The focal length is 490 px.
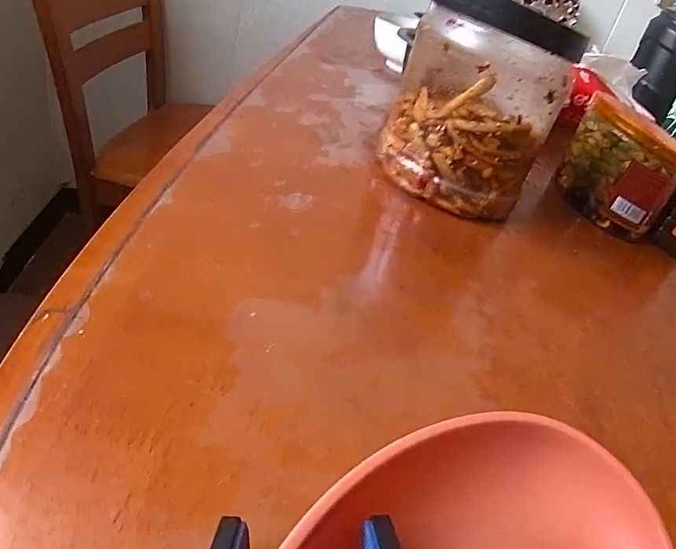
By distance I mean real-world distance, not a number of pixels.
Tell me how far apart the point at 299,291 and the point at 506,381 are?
3.79 inches

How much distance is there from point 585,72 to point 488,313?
497mm

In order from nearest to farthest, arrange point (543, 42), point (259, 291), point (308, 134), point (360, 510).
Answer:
point (360, 510), point (259, 291), point (543, 42), point (308, 134)

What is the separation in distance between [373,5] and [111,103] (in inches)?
26.41

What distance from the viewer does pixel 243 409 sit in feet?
0.508

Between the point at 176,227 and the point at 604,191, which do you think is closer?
the point at 176,227

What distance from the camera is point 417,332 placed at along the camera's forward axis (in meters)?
0.204

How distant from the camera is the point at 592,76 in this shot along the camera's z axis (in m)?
0.541

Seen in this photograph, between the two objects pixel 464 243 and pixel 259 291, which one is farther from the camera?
pixel 464 243

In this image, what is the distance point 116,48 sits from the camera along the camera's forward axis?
0.851 meters

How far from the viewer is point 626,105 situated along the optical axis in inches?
14.17

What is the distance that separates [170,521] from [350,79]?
0.434 meters

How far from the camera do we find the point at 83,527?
0.362 feet

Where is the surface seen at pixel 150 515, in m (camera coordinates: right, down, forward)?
(-0.055, 0.067, 0.119)

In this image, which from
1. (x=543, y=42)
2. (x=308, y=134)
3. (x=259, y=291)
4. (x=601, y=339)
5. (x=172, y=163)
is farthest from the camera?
(x=308, y=134)

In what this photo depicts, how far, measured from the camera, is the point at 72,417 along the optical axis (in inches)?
5.36

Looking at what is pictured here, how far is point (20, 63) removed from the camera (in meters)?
0.894

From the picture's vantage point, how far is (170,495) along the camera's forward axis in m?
0.126

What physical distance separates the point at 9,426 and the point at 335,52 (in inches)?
20.55

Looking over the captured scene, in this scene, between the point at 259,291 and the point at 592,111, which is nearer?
the point at 259,291

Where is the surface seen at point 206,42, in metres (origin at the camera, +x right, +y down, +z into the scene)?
(-0.291, -0.571, 1.031)

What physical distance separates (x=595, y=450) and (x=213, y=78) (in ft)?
3.811

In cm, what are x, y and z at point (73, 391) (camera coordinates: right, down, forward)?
(-9.0, 3.5, 14.4)
